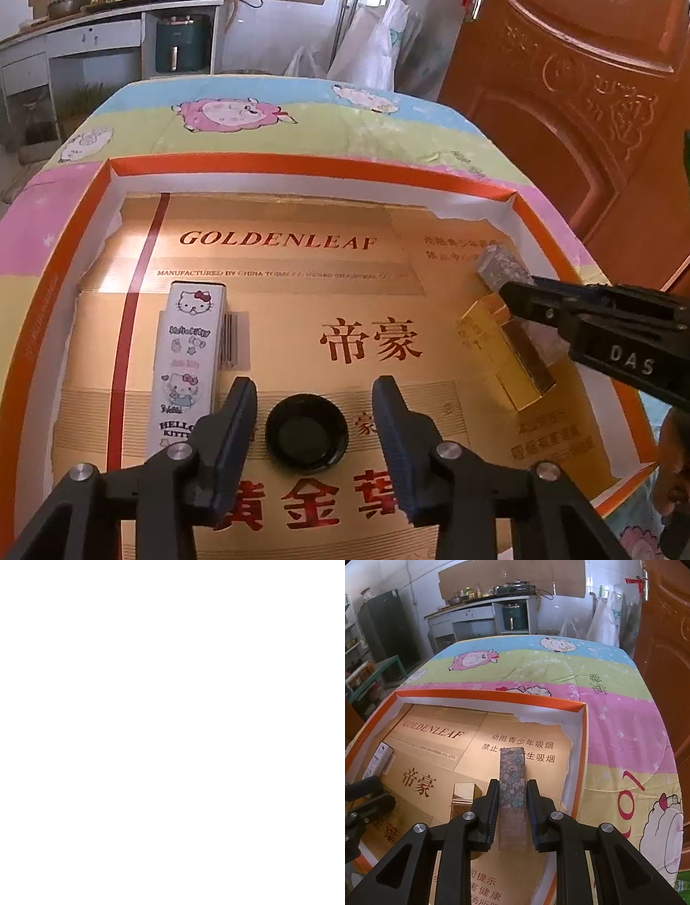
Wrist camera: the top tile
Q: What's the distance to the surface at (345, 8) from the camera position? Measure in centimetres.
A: Approximately 145.1 centimeters.
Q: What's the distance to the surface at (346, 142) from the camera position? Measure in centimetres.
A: Approximately 30.4 centimeters.
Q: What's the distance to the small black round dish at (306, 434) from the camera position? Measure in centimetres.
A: Approximately 11.1 centimeters.
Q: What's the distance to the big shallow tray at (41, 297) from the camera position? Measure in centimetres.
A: Approximately 10.0 centimeters.
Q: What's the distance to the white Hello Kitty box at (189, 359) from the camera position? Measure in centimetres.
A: Approximately 11.5 centimeters.
